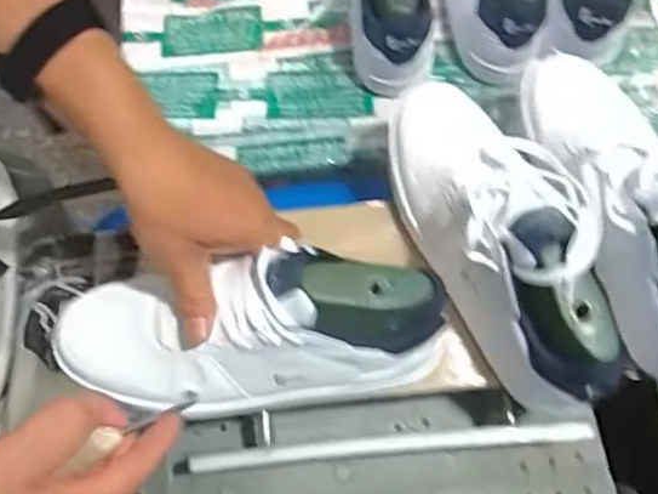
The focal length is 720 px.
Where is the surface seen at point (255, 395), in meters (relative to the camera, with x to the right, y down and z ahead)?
(-0.053, 0.105, 0.521)

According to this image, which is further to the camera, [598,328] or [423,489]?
[423,489]

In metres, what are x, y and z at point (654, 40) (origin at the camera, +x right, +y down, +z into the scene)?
(0.343, -0.218, 0.749)

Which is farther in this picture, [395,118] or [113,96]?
[395,118]

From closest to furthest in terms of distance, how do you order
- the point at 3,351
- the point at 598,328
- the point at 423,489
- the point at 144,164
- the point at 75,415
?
the point at 75,415, the point at 144,164, the point at 598,328, the point at 3,351, the point at 423,489

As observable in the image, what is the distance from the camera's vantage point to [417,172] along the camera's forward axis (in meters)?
0.573

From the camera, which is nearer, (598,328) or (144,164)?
(144,164)

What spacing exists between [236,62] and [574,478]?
50.6 centimetres

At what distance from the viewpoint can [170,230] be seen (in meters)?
0.445

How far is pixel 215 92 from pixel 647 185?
42.2cm

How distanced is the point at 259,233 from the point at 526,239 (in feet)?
0.593

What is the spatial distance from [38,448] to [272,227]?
199mm

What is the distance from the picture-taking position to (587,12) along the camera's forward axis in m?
0.643

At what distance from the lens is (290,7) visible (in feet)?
2.463

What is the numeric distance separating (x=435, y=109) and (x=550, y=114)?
4.59 inches

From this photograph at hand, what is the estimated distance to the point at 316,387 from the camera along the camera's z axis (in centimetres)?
52.7

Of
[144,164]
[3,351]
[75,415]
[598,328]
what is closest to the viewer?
[75,415]

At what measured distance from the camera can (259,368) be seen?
498 millimetres

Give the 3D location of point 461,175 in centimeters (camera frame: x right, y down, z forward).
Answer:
(10.3, -5.7, 56.0)

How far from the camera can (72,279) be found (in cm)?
59.8

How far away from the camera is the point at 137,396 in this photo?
0.514 metres

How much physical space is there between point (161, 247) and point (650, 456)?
42.9 cm

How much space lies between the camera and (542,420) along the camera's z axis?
22.63 inches
